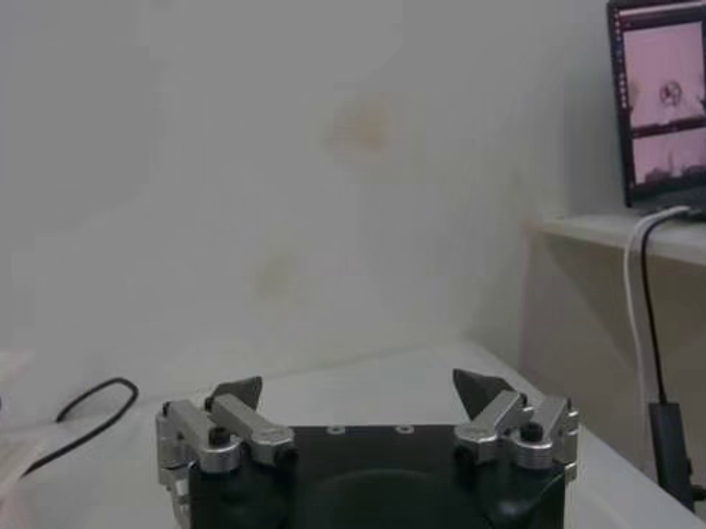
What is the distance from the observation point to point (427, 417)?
0.507 m

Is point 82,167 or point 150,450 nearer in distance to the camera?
point 150,450

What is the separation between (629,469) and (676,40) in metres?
0.537

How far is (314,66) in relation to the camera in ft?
1.960

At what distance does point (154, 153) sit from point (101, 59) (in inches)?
4.75

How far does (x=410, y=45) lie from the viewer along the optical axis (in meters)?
0.614

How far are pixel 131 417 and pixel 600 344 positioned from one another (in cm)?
69.3

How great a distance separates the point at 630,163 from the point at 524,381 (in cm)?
30.4

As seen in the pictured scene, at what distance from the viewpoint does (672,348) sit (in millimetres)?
759

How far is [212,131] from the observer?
0.589 metres

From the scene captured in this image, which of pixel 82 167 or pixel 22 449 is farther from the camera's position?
pixel 82 167

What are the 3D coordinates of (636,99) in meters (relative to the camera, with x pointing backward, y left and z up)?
(-0.604, -0.354, 0.206)

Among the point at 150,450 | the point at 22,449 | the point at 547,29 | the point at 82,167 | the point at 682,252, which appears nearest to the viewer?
the point at 22,449

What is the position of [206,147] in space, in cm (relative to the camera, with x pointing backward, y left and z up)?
(-59.1, 18.5, 14.7)

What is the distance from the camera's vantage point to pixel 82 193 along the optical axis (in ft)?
1.890

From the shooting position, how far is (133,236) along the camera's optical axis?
0.595 m

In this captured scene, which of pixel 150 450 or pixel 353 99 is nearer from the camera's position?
pixel 150 450

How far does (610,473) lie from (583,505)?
2.03 inches

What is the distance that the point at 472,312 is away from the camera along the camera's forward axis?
2.286ft

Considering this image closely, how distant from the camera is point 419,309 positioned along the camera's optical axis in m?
0.681

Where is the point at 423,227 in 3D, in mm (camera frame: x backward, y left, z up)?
(-661, -97, 50)

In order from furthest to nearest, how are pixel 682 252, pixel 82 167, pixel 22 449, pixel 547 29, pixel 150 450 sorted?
pixel 547 29
pixel 82 167
pixel 150 450
pixel 682 252
pixel 22 449

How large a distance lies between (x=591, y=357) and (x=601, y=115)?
0.362 meters
